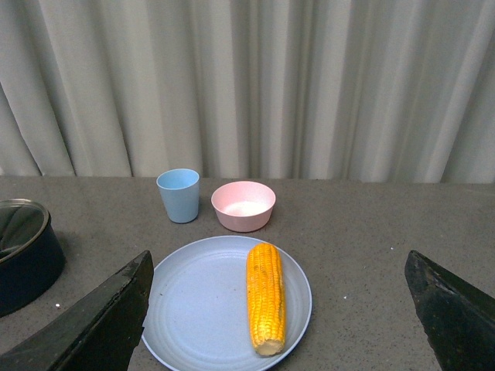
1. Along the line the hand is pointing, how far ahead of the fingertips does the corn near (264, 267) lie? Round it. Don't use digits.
twenty-three centimetres
